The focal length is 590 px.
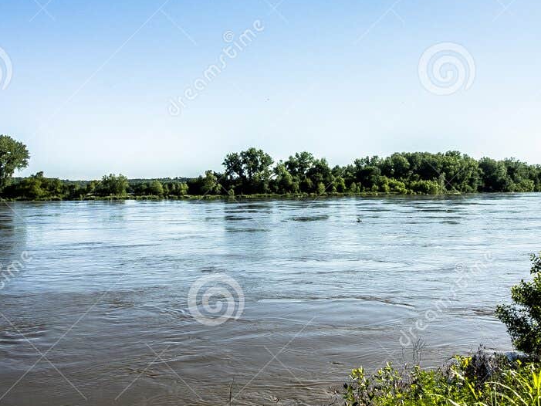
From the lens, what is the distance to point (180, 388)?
10.00m

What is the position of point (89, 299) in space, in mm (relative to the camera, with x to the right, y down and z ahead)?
(-5166, 2804, 17882)

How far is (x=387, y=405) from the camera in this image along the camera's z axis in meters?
5.62

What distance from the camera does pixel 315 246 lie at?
30526 millimetres

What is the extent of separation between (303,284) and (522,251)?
13048 mm

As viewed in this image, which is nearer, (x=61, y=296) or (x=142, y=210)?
(x=61, y=296)

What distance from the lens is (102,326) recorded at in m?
14.5

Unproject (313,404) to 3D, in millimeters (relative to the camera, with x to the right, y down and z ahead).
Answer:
(675, 3035, 8891)

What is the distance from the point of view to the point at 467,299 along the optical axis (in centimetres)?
1634

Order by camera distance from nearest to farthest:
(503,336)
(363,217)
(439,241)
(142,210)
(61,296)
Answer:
1. (503,336)
2. (61,296)
3. (439,241)
4. (363,217)
5. (142,210)

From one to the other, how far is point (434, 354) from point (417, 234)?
25.9 metres

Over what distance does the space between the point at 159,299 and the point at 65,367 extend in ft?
20.6

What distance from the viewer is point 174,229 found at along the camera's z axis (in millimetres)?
44248

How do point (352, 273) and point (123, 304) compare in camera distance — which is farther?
point (352, 273)

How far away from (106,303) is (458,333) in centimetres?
971

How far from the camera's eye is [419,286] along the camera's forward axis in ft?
61.0

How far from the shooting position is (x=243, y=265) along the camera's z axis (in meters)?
24.2

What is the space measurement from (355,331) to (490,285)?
7.03 m

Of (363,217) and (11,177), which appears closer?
(363,217)

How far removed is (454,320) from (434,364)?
144 inches

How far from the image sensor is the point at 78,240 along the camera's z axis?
35.7 metres

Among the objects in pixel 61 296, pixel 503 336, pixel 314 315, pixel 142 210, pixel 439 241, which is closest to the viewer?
pixel 503 336

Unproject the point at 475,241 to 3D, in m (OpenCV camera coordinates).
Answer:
(11.29, 2.18, 31.67)
